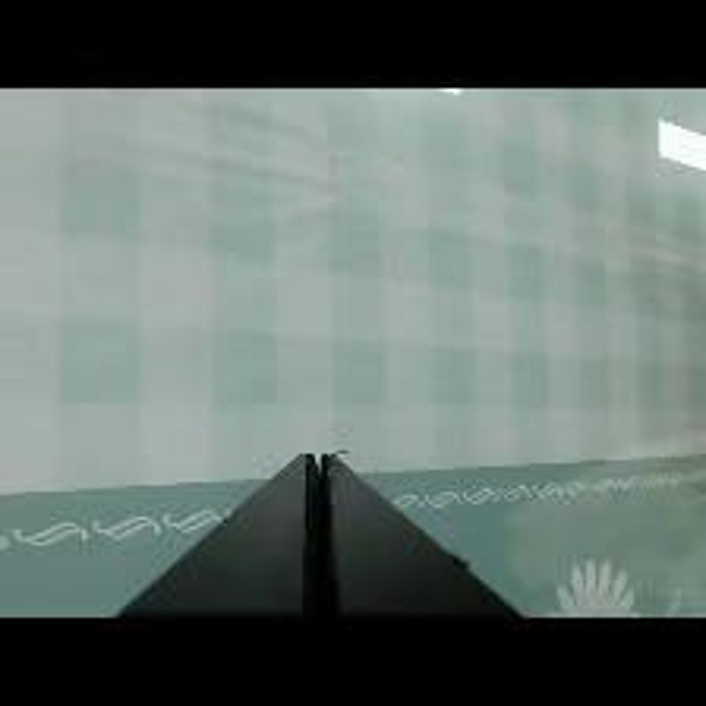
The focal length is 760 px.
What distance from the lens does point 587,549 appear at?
556 millimetres

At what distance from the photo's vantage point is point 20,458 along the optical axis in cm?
32.9

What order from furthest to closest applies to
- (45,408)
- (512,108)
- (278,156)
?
(512,108)
(278,156)
(45,408)

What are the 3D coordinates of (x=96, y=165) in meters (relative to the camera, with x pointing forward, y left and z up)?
(0.364, 0.112, 0.096)

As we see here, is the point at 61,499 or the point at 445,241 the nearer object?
the point at 61,499

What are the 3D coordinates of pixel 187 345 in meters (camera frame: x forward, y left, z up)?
(0.382, 0.071, 0.010)

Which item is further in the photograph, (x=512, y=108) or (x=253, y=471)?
(x=512, y=108)

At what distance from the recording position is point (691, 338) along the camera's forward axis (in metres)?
0.666

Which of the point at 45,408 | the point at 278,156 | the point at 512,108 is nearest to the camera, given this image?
the point at 45,408

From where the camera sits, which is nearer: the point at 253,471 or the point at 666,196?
the point at 253,471

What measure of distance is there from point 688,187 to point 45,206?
0.576 meters

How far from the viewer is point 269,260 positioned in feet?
1.364

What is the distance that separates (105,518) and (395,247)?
23.8 centimetres

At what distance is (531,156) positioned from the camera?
21.98 inches

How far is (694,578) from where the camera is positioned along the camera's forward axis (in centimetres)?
63.5

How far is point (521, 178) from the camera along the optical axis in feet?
1.802

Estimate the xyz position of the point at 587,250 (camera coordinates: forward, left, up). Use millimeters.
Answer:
(589, -201, 89)

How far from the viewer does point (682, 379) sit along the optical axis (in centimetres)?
65.1

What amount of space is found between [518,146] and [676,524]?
1.104 feet

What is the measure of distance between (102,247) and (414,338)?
7.89 inches

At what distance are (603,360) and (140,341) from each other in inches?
14.77

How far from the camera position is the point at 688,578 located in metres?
0.630

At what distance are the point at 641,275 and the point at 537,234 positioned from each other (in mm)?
133
